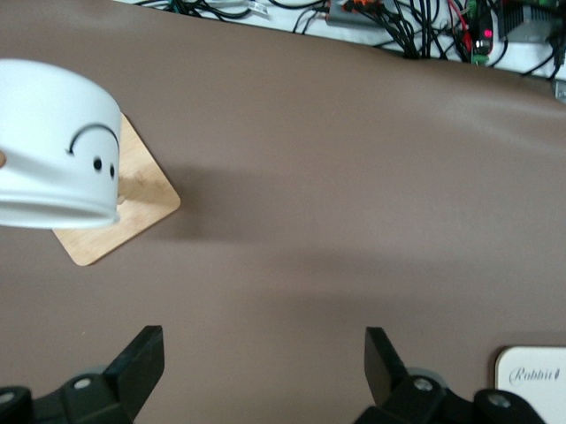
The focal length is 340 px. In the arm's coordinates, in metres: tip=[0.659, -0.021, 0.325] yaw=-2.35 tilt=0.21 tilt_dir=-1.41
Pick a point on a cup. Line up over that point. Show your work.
Cup: pixel (59, 119)
Spot straight below the gripper: (250, 278)
Error right in the image: about -0.117 m
Error up in the image: about 0.124 m
Image right, in the arm's axes = (cos(yaw), sin(yaw)) = (cos(-2.35), sin(-2.35)) = (-0.703, -0.711)
Image up, in the arm's axes = (-sin(yaw), cos(yaw)) = (0.711, -0.703)
Move = error right * image right + error up * image up = -0.117 * (-0.703, -0.711) + 0.124 * (0.711, -0.703) = (0.170, -0.004) m
New position = tip + move = (0.659, -0.021) + (0.170, -0.004) = (0.829, -0.025) m
Distance to move = sqrt(0.170^2 + (-0.004)^2) = 0.170 m
Already lined up (within 0.02 m)? 0.170 >= 0.02, so no
